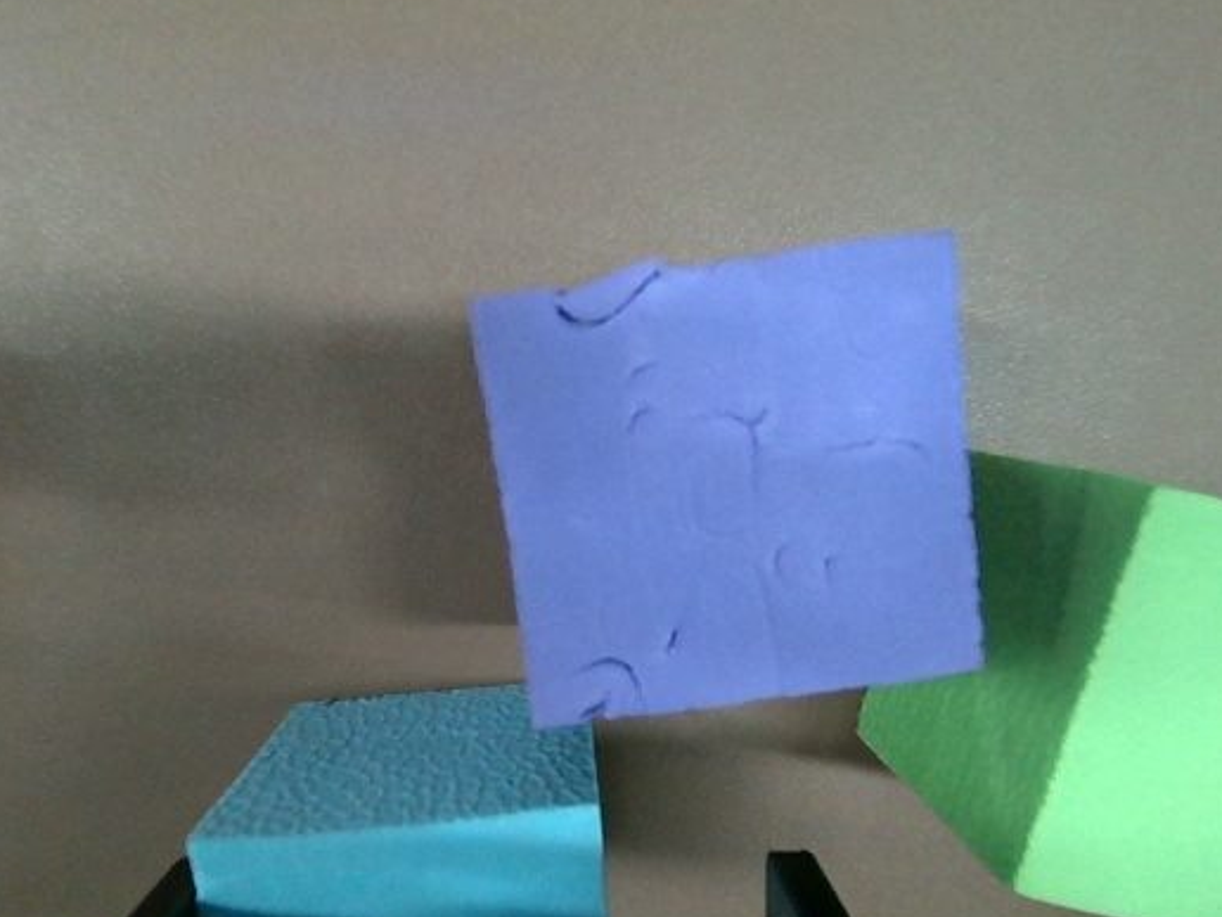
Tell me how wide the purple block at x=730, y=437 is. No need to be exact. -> around 6 cm
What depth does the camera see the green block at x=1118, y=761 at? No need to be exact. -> around 12 cm
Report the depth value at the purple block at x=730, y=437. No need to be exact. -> around 12 cm
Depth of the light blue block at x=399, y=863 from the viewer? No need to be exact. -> around 13 cm
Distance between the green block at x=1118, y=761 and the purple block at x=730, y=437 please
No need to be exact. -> around 7 cm
